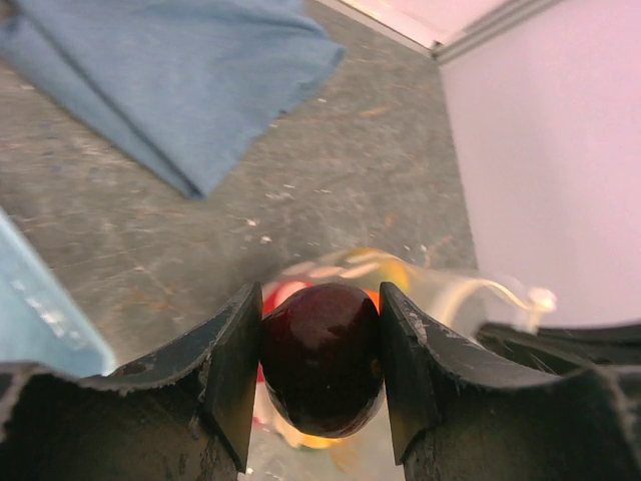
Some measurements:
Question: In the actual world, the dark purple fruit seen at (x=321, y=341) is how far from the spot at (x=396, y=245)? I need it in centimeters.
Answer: 49.6 cm.

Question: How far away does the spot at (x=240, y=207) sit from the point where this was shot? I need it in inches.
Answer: 16.5 in.

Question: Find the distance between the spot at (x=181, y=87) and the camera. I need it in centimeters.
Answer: 38.1 cm.

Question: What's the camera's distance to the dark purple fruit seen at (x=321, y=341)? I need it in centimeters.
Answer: 11.7 cm.

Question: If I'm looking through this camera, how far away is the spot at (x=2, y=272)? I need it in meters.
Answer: 0.264 m.

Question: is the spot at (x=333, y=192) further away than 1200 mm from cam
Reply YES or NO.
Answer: NO.

